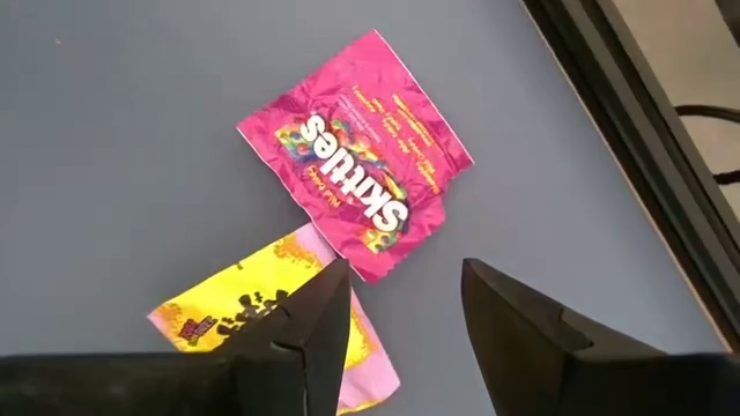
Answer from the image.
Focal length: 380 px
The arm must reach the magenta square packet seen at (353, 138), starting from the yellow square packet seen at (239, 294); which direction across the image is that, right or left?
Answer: Right
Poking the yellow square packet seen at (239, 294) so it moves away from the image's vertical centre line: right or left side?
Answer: Right
